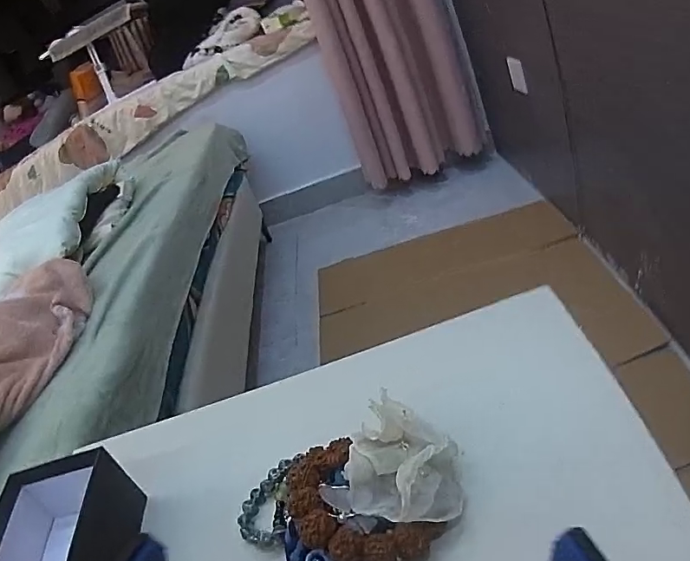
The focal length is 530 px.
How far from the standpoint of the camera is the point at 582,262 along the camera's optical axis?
3.784 ft

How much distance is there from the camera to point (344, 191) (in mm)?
1909

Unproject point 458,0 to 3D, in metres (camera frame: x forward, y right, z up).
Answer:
(1.514, 0.345, 0.913)

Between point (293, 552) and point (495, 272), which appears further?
point (495, 272)

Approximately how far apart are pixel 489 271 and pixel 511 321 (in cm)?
89.9

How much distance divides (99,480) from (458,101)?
1.62 metres

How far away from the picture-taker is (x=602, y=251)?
1136 millimetres

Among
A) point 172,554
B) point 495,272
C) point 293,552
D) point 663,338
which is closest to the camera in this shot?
point 293,552

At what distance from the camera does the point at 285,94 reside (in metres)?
1.74

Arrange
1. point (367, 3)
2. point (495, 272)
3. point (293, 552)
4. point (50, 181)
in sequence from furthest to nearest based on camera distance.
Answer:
point (50, 181) → point (367, 3) → point (495, 272) → point (293, 552)

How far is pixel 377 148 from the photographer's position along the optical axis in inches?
66.80

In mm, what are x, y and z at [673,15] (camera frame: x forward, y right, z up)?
(565, 435, 391)

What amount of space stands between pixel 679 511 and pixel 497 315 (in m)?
0.21

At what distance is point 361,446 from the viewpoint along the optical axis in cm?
28.4

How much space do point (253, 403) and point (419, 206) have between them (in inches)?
52.59

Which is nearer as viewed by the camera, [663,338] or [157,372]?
[157,372]

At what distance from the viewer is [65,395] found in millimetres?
553

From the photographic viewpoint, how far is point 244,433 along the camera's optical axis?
0.38 m

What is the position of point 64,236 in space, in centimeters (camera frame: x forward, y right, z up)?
(89.4, -51.6, 10.2)

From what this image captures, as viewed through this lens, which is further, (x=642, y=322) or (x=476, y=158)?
(x=476, y=158)

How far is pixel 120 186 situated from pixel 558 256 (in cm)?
104.2

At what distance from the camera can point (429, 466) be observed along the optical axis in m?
0.27

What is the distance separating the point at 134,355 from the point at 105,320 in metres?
0.08
